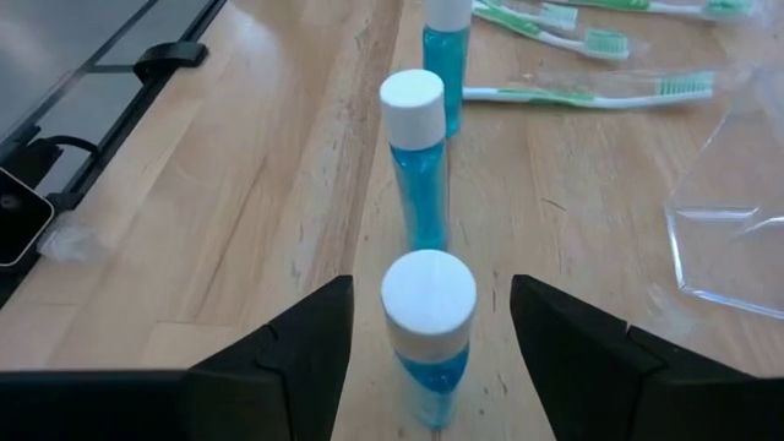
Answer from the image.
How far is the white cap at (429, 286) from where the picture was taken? 4 inches
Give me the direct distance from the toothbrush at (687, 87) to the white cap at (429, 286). 10 inches
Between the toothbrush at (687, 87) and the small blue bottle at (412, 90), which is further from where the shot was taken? the toothbrush
